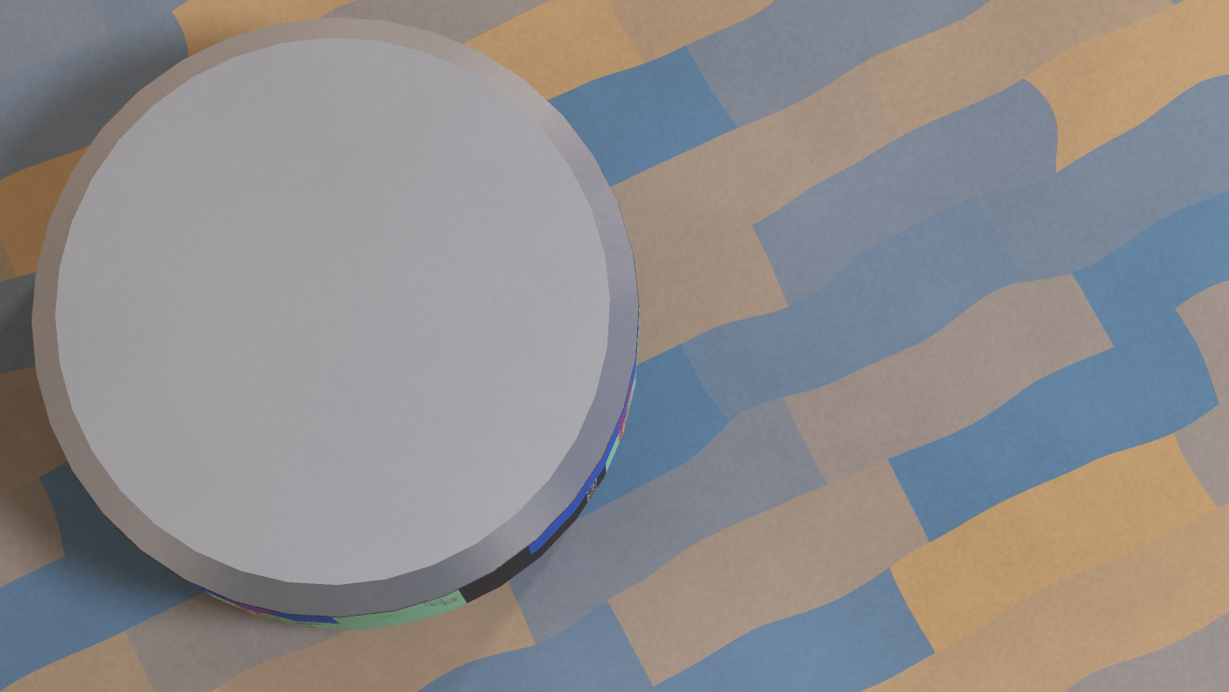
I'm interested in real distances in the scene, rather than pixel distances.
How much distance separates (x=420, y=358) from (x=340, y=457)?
0.058ft

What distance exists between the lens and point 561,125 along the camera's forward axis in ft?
1.48

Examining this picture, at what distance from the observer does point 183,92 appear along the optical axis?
1.469ft

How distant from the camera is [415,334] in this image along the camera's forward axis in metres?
0.44

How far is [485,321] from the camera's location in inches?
17.43

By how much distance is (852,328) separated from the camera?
47.8 cm

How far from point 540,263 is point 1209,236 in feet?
0.35

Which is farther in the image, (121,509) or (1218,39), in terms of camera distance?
(1218,39)

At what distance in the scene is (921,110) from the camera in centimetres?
48.3

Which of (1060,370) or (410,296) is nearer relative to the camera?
(410,296)

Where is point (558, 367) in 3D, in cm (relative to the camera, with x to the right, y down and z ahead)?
(-0.8, 0.3, 44.2)

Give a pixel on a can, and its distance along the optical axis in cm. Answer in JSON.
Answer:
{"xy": [338, 322], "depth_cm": 44.3}

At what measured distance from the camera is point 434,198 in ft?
1.46

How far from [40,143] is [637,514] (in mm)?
106

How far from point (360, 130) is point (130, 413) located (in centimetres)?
5.1

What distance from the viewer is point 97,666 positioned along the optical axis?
470mm

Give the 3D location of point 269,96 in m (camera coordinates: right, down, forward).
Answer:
(-0.048, -0.035, 0.448)
